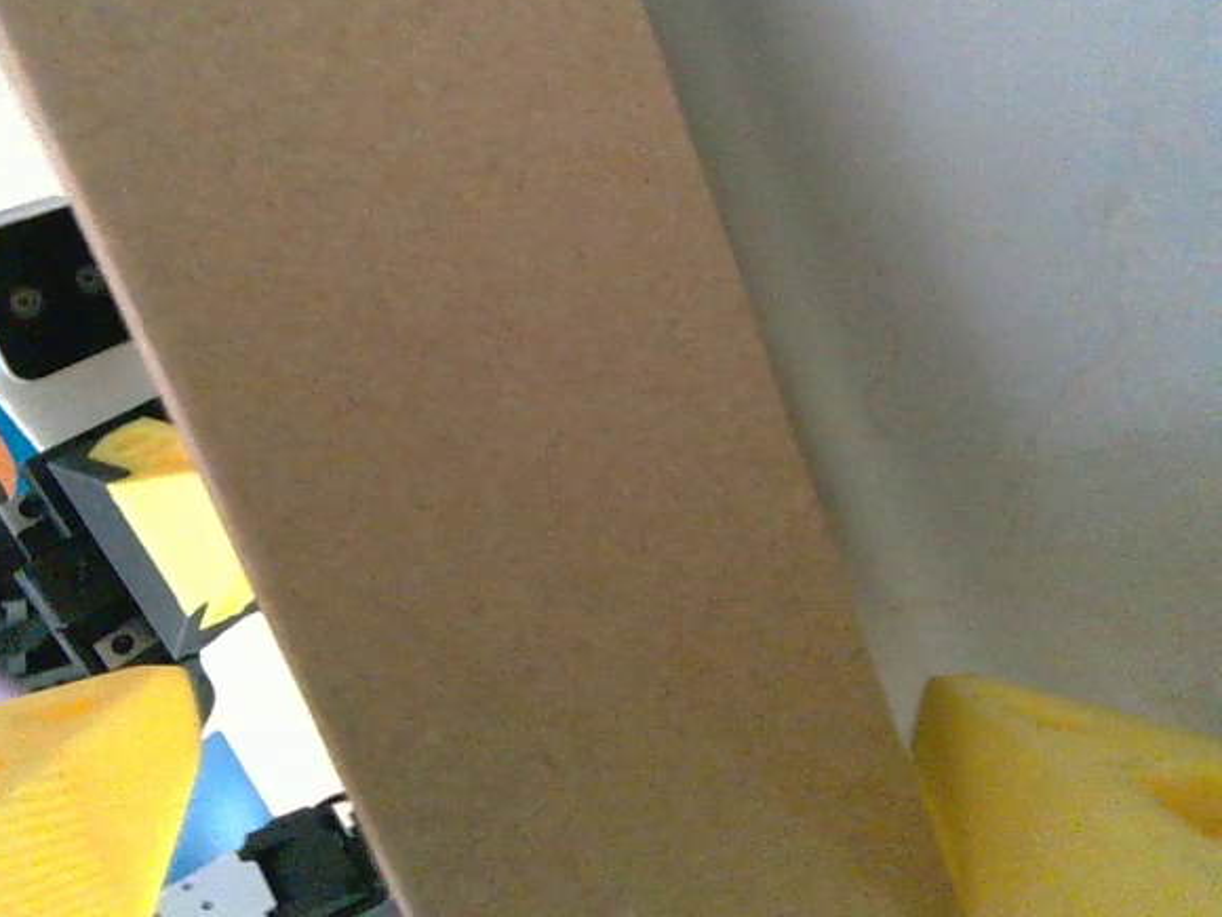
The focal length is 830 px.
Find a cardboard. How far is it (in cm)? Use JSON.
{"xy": [376, 159], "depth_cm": 6.5}
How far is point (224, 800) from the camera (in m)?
0.81
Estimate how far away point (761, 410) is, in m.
0.07
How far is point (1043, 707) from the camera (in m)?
0.08
